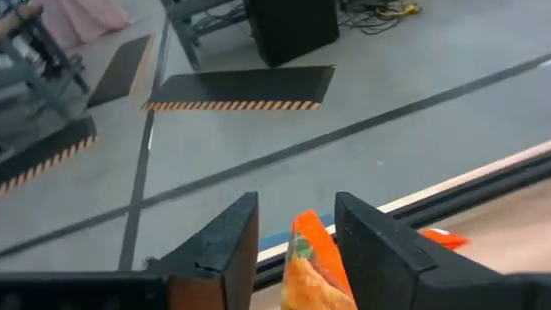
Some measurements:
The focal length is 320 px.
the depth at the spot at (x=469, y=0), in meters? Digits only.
2.41
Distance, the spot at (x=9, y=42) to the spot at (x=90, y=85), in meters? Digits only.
0.87
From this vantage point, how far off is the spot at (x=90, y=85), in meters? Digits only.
3.20
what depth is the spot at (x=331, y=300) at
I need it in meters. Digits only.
0.21
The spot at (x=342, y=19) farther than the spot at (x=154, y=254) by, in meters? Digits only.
1.25
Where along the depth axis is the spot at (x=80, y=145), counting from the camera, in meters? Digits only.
2.41
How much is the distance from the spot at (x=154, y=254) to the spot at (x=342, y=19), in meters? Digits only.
2.33
